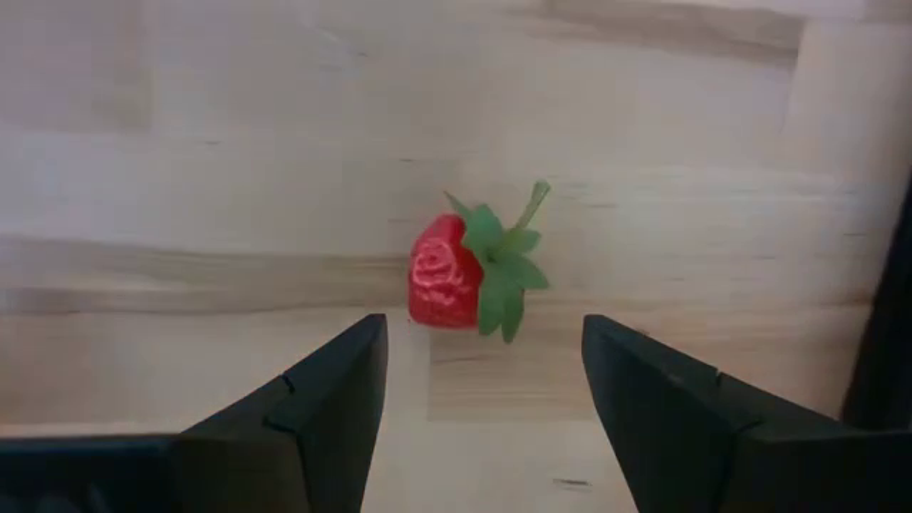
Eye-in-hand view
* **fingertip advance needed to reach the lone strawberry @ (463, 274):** 2.6 centimeters
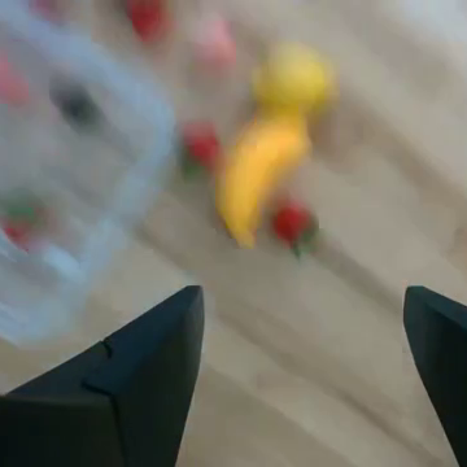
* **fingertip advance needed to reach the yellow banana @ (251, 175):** 19.6 centimeters
